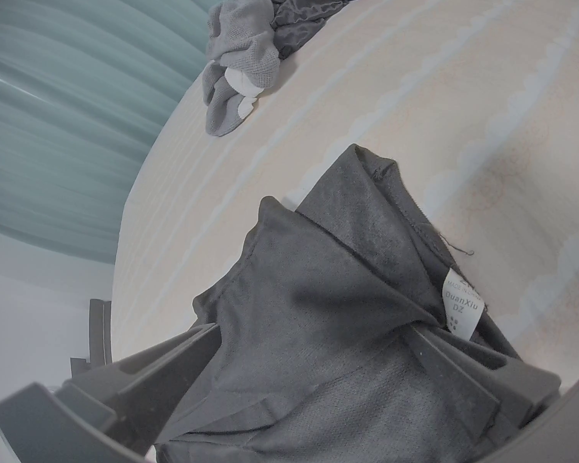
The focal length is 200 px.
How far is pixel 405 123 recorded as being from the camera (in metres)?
0.113

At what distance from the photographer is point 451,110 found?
0.304 feet

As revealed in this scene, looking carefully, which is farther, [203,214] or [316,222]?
[203,214]

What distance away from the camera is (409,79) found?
11.6 cm

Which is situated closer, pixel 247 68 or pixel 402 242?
pixel 402 242

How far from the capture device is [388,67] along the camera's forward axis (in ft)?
0.427

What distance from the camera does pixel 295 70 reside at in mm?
220

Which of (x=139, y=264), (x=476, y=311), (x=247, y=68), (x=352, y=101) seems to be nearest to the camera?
(x=476, y=311)

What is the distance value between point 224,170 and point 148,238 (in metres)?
0.371

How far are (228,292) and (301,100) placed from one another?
208 mm

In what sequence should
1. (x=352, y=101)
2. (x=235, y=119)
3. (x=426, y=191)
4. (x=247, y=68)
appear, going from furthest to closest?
(x=235, y=119) > (x=247, y=68) > (x=352, y=101) > (x=426, y=191)

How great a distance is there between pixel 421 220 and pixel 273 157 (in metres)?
0.149

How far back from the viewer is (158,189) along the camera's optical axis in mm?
532

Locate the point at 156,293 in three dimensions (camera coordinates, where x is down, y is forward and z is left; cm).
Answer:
(12.1, 34.3, 26.2)

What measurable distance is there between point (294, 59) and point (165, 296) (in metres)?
0.426

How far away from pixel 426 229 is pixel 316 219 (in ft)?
0.222

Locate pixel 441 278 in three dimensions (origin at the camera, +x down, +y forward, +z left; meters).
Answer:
(0.022, 0.075, -0.069)

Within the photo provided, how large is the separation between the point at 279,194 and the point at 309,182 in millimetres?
32

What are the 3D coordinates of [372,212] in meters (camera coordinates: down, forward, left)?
(-0.010, 0.102, -0.045)

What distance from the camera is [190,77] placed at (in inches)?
41.16

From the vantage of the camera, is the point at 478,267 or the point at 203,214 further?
the point at 203,214

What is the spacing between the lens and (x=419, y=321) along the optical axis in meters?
0.075

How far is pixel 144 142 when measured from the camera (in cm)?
125.5
